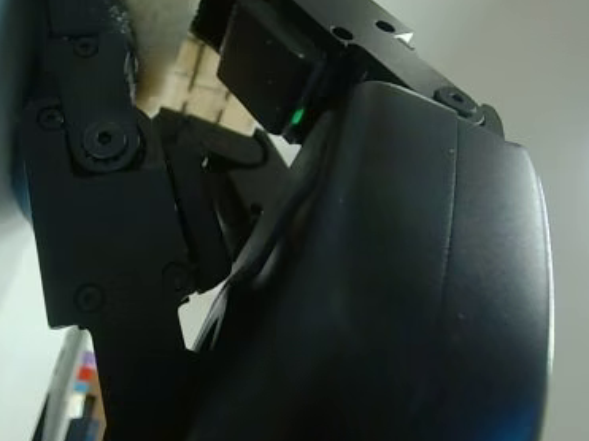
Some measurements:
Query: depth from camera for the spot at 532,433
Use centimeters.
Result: approximately 6.2 centimeters
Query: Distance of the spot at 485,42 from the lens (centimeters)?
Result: approximately 345.2 centimeters
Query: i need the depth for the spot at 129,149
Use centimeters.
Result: approximately 7.5 centimeters
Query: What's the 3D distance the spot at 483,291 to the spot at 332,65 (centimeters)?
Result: approximately 5.3 centimeters
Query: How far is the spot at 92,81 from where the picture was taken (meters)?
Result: approximately 0.075 meters
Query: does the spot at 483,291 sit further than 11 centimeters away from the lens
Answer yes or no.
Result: no
